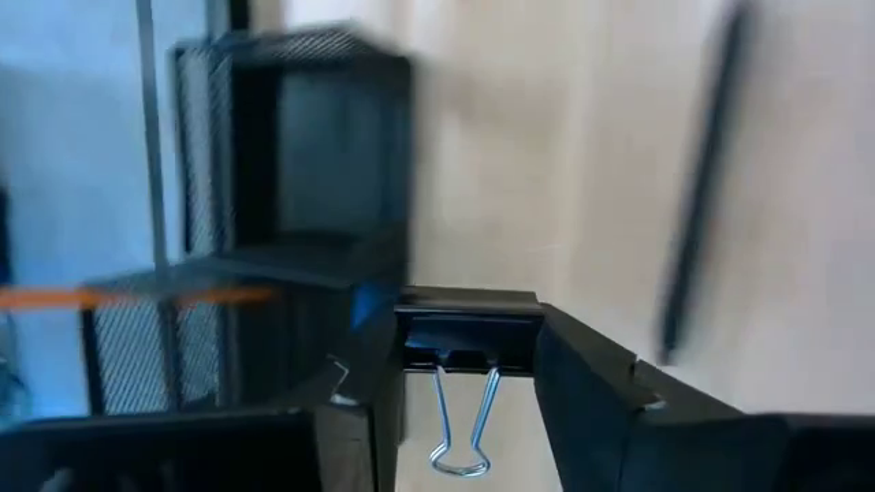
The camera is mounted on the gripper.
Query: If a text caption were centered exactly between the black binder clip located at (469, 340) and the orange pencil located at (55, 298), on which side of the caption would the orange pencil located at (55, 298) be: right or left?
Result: left
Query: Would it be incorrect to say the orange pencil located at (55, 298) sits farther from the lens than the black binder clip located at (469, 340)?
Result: no
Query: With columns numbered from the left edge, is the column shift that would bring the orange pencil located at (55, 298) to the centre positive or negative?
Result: positive
